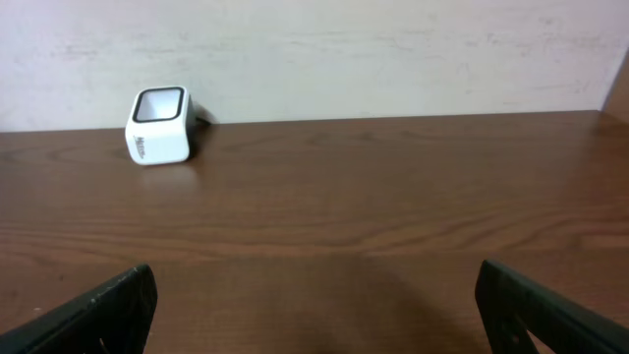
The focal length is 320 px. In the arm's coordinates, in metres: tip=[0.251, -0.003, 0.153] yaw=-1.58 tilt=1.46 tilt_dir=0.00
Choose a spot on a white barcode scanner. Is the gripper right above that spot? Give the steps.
White barcode scanner: at (160, 124)
Where the gripper would land: below the picture
Error right in the picture ≈ -0.231 m
Error up in the picture ≈ 0.376 m
Picture right, in the arm's axes = (cos(yaw), sin(yaw)) = (cos(-1.58), sin(-1.58)) = (-0.009, -1.000)
Picture up, in the arm's axes = (-sin(yaw), cos(yaw)) = (1.000, -0.009)
Move = error right × picture right + error up × picture up = -0.231 × (-0.009, -1.000) + 0.376 × (1.000, -0.009) = (0.378, 0.228) m
New position = tip + move = (0.251, -0.003) + (0.378, 0.228) = (0.629, 0.225) m
Distance to move = √(0.378² + 0.228²) = 0.441 m
Lined up (within 0.02 m)? 0.441 ≥ 0.02, so no
